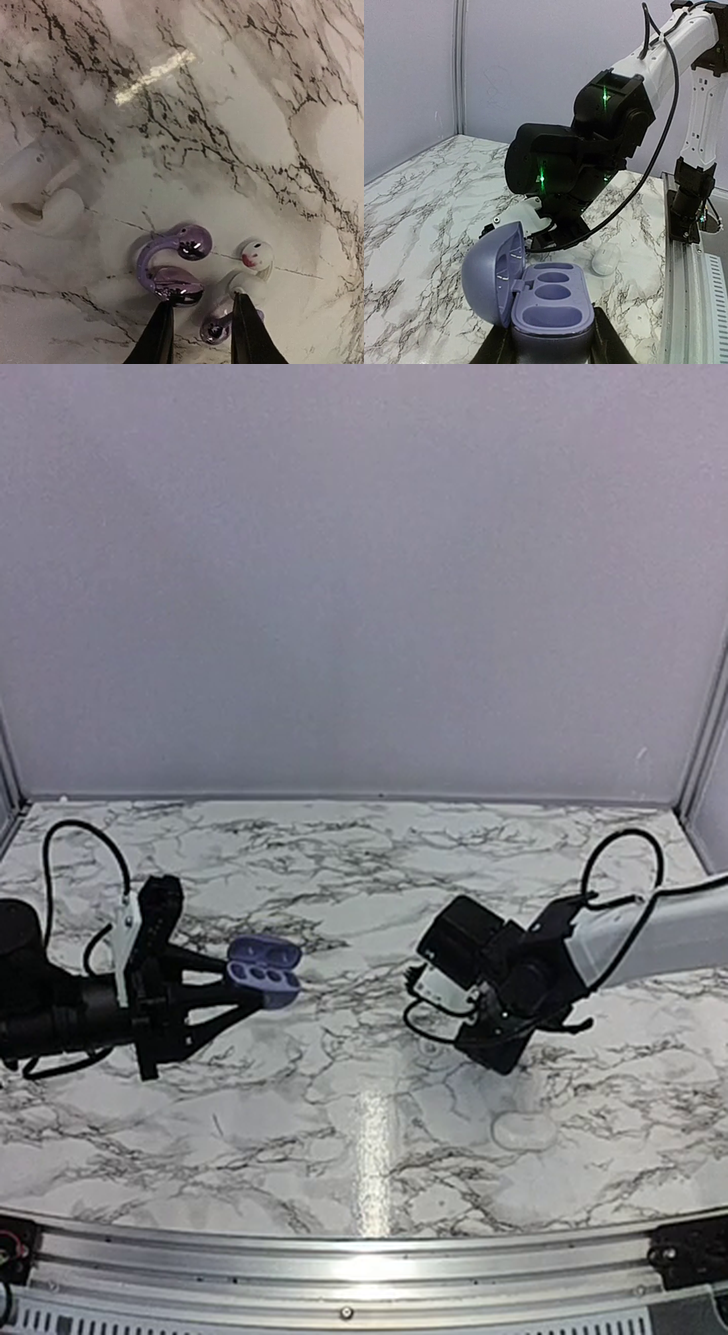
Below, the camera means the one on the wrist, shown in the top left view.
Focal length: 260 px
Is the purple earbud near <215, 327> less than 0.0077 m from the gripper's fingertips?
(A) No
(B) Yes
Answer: A
